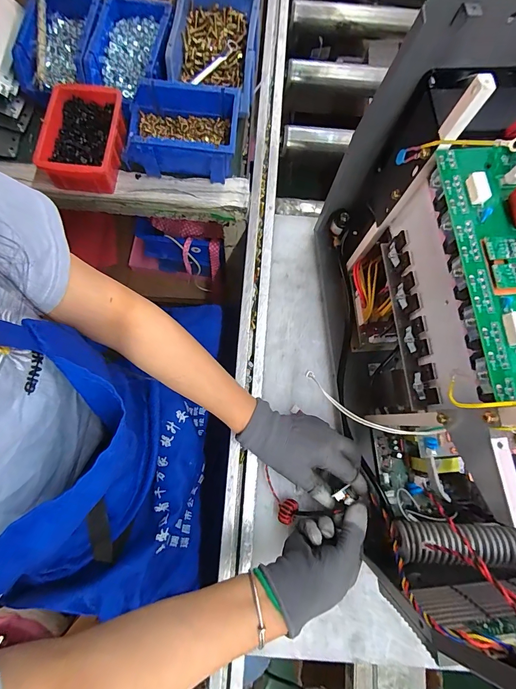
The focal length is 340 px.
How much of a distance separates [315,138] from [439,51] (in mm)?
346

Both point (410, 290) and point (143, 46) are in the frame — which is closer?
point (410, 290)

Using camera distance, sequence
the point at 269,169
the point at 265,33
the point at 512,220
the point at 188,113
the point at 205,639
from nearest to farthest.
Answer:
the point at 512,220 → the point at 205,639 → the point at 188,113 → the point at 269,169 → the point at 265,33

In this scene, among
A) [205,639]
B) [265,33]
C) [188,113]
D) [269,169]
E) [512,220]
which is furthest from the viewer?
[265,33]

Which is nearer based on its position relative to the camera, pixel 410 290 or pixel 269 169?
pixel 410 290

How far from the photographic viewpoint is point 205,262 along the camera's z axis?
0.747m

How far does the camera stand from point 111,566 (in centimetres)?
44.9

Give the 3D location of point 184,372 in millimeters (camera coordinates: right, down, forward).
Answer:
(-85, 32, 387)

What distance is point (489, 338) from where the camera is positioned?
24.1 centimetres

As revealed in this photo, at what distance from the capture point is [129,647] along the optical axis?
0.284 meters

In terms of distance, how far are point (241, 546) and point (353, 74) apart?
0.804 metres

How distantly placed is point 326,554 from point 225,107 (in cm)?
58.0

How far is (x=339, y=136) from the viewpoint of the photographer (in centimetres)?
59.7

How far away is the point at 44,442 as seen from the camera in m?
0.277

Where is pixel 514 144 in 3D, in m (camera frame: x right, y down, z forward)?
(0.161, -0.126, 0.218)

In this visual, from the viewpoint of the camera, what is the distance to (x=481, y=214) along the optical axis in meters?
0.260

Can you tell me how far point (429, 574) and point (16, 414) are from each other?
42.2 cm

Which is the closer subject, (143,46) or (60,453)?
(60,453)

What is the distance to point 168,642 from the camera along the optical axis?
29.0cm

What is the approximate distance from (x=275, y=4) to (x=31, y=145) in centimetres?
53.8

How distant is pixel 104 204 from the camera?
1.672 feet

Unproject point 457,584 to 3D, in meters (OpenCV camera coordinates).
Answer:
(0.199, 0.241, 0.344)

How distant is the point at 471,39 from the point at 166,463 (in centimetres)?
57.2
